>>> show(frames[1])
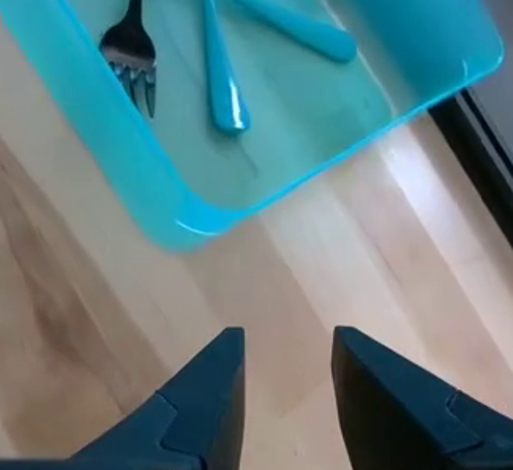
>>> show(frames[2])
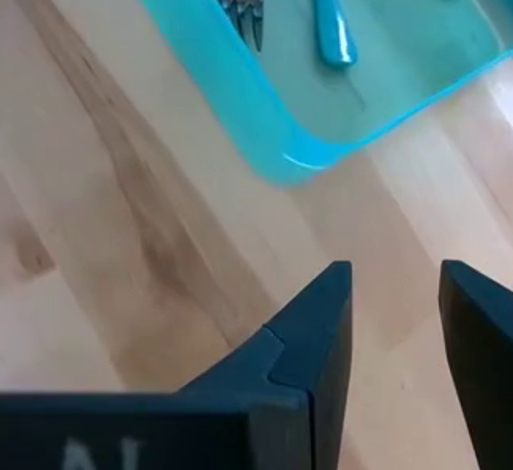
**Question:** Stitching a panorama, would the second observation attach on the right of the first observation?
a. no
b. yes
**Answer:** a. no

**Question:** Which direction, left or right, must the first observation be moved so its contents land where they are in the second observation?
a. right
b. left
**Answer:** a. right

